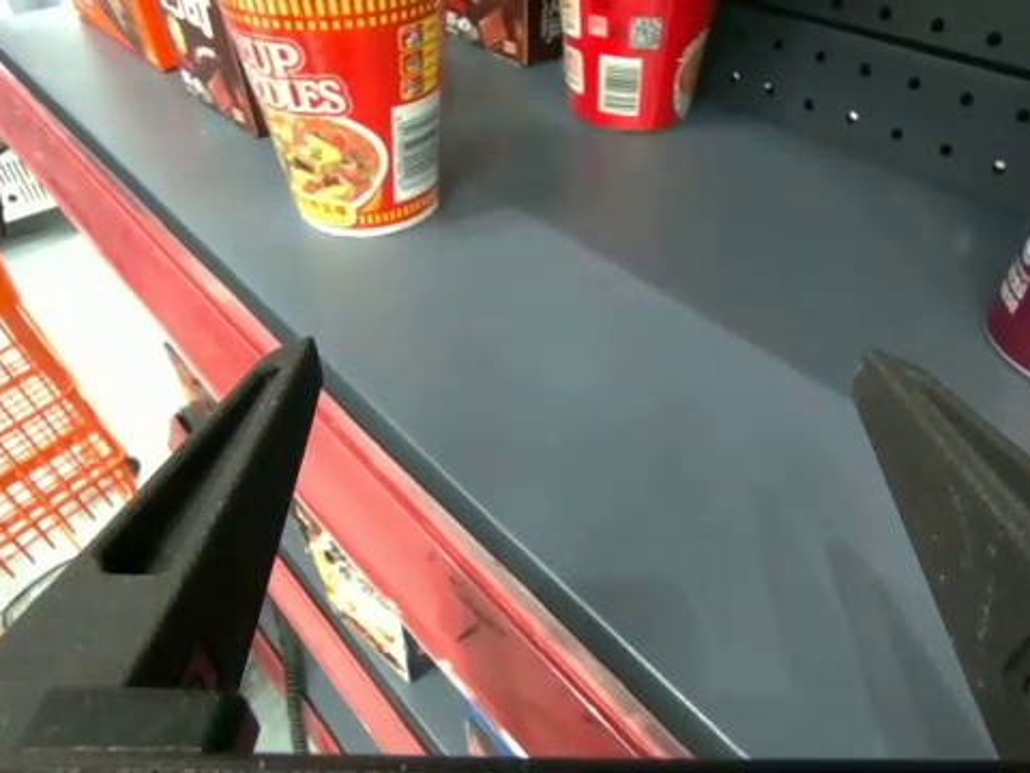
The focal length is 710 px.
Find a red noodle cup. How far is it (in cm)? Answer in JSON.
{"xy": [634, 39], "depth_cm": 37.0}
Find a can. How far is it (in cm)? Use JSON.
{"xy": [337, 56], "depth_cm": 26.6}
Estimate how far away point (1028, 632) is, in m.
0.08
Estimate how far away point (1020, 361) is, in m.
0.27
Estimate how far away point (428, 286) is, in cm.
30.9
